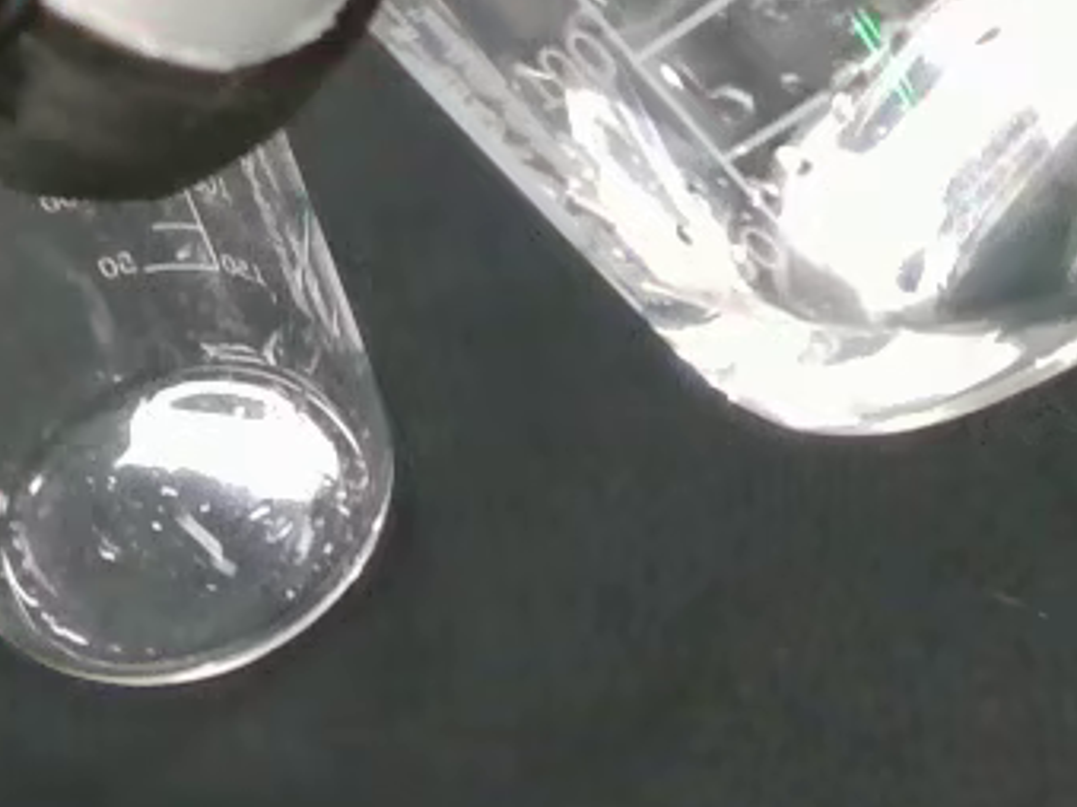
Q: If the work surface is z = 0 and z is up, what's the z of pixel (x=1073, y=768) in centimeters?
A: Roughly 0.0 cm.
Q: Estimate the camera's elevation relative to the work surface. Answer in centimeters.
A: Roughly 21.3 cm.
